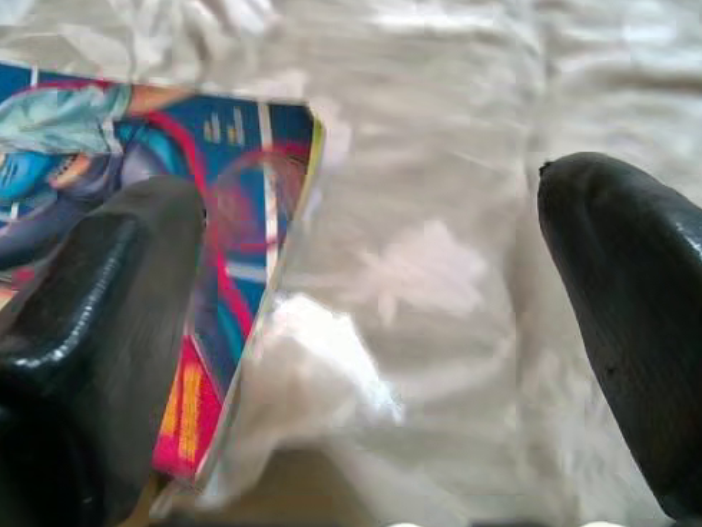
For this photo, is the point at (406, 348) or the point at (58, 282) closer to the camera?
the point at (58, 282)
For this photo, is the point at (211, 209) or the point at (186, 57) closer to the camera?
the point at (211, 209)
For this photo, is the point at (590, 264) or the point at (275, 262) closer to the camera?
the point at (590, 264)
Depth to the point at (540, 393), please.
0.215 metres
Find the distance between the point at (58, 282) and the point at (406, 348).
0.172 metres
